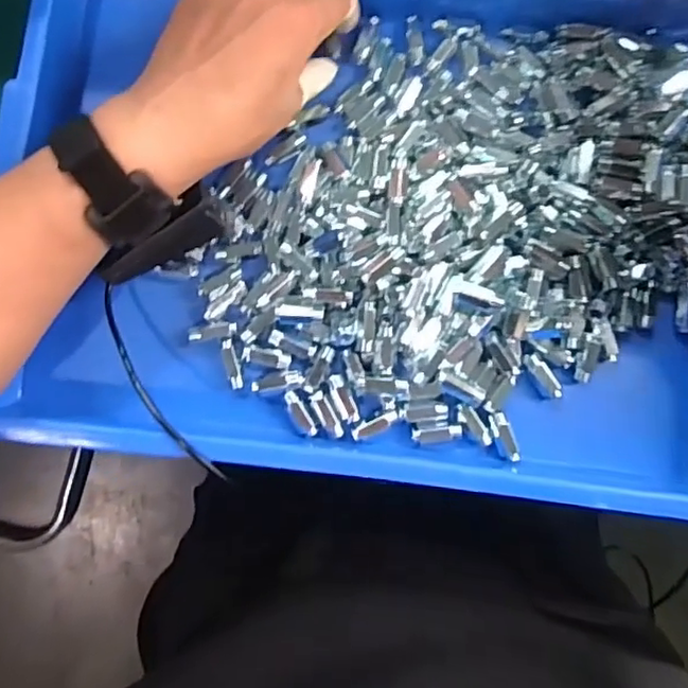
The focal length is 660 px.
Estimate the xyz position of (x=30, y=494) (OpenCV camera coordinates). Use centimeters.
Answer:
(-49.3, 22.7, 102.2)

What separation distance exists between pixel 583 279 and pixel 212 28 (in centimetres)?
24.8

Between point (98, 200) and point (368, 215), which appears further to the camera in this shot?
point (368, 215)

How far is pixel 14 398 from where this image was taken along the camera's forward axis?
35.9 cm

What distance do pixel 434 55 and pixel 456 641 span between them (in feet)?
1.113

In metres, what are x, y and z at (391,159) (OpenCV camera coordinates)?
(0.026, -0.110, 0.377)

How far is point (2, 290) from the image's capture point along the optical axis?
29.0cm

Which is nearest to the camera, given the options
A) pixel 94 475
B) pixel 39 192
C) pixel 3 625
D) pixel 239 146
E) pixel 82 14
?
pixel 39 192

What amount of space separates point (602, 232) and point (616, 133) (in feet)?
0.202

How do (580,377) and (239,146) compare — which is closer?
(239,146)

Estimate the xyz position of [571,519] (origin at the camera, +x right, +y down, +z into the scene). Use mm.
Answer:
(178, 135, 578)

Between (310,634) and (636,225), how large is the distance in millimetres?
291

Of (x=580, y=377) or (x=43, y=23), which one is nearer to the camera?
(x=43, y=23)

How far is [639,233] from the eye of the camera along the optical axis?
0.397 m

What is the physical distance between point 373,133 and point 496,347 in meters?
0.144

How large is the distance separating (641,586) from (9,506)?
848 mm

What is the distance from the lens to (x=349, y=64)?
0.389m

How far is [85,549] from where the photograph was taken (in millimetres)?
1094

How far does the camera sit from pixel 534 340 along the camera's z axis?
398 mm

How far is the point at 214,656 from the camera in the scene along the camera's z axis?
1.056ft

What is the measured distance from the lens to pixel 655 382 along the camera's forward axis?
0.415 m

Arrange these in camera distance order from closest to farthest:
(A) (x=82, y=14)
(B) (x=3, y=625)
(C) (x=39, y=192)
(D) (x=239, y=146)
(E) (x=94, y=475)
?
1. (C) (x=39, y=192)
2. (D) (x=239, y=146)
3. (A) (x=82, y=14)
4. (B) (x=3, y=625)
5. (E) (x=94, y=475)

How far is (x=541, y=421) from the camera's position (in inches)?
15.79
